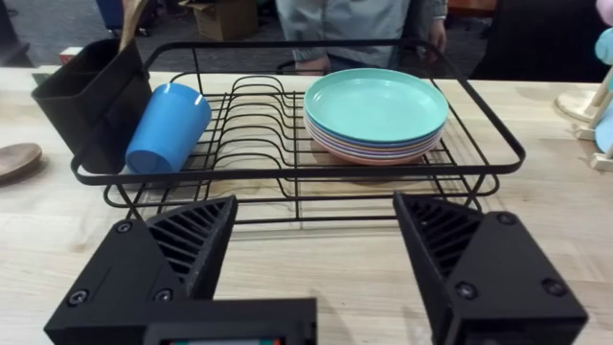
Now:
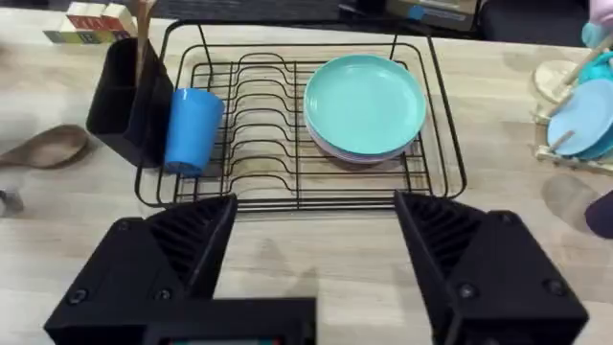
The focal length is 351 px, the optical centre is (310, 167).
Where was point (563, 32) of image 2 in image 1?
hidden
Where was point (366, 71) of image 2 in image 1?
[372, 84]
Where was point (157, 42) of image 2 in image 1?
hidden
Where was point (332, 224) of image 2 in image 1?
[345, 242]
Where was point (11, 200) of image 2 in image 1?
out of view
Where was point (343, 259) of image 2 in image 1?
[364, 285]
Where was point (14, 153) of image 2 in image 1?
out of view
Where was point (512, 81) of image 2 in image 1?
[535, 107]
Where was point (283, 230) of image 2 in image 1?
[276, 250]
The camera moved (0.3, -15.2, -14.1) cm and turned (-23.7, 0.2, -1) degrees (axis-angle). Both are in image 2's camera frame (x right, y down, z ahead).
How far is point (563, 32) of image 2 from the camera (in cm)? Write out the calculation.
Match in image 1: hidden, so can't triangulate
Depth by eye ≈ 123.1 cm
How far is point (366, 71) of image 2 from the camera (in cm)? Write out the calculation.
Match in image 1: (372, 84)
Lens distortion: small
Corrected for the turn = (372, 84) rotated by (23.7, -0.2, 1) degrees = (387, -96)
Disparity in y = -96 - 71 = -167 px
Pixels from centre = -96 - 167 = -263 px
Depth = (focal length * move down - pixels from centre * move ahead) / disparity = (351 * (-15.2) - (-263) * (-14.1)) / (-167) = (-5335.2 - 3708.3) / (-167) = -9043.5 / (-167) = 54.2 cm
